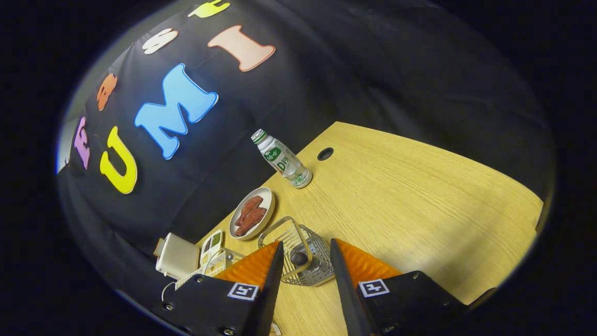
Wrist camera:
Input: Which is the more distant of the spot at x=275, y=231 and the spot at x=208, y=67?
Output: I think the spot at x=208, y=67.
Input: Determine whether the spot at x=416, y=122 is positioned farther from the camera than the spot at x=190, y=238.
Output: no
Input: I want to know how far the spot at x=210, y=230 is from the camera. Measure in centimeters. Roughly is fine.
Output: That's 66 centimetres.
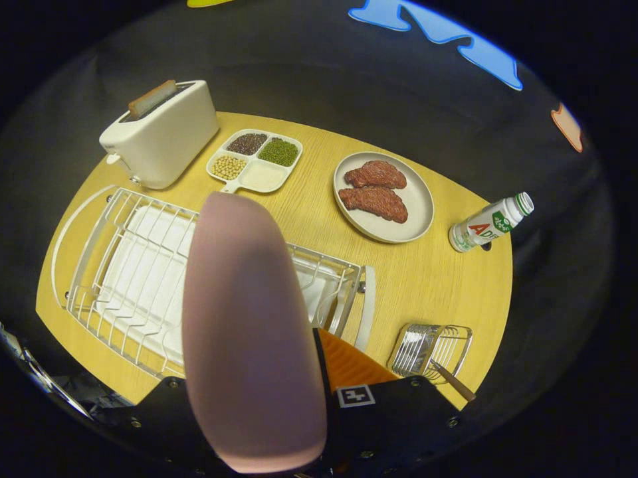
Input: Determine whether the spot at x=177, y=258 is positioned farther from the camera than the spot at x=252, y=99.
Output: no
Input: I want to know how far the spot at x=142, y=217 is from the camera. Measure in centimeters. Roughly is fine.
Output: That's 28 centimetres.
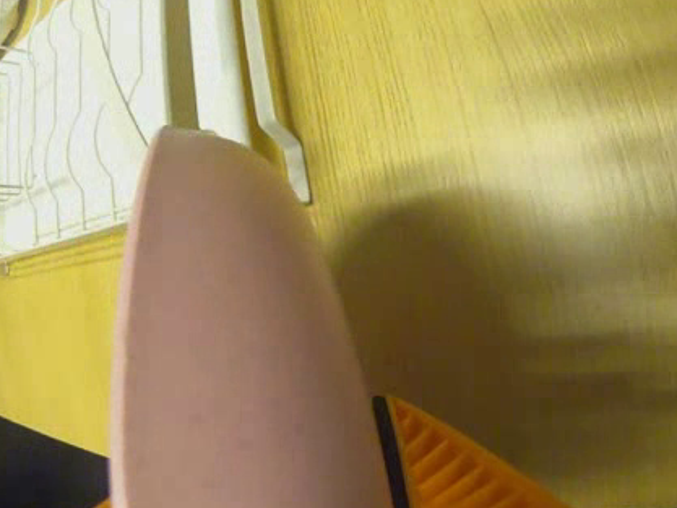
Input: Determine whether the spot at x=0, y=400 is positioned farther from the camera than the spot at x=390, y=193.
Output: yes
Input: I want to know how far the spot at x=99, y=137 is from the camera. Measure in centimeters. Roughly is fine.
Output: That's 36 centimetres.
